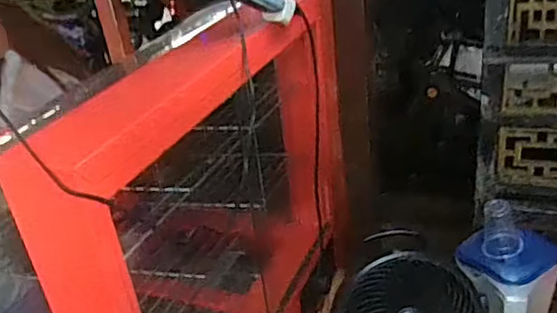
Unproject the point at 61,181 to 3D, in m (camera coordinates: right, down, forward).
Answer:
(-0.187, 0.024, 0.533)

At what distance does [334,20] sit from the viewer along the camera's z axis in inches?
42.88

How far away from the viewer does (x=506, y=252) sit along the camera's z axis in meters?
1.066

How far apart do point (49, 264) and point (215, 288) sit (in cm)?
61.8

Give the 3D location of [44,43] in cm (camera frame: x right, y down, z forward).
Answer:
(-67.1, -31.6, 182.2)

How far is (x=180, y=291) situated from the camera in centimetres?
119.4

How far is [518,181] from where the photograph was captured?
1250 millimetres

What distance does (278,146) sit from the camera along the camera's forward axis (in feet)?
3.985

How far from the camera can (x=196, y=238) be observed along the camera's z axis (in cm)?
121.0

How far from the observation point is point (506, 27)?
1165 millimetres

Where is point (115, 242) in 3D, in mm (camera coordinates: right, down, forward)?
(-157, 86, 589)

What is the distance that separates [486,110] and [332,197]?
0.355 meters

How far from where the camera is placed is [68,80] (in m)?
1.645

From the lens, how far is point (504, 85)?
3.930 ft
